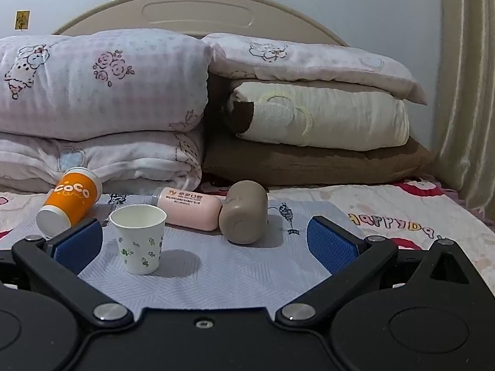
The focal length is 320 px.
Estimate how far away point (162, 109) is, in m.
0.622
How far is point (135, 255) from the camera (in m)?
0.388
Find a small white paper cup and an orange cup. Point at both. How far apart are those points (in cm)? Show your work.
Small white paper cup: at (143, 217), depth ≈ 42.2 cm
Orange cup: at (76, 191), depth ≈ 50.3 cm
Difference in the image plane ≈ 13.2 cm
Depth difference = 50.3 − 42.2 = 8.1 cm
Straight-line distance = √(difference in the image plane² + depth difference²) = √(13.2² + 8.1²) = 15.5 cm
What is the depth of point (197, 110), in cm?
65.5
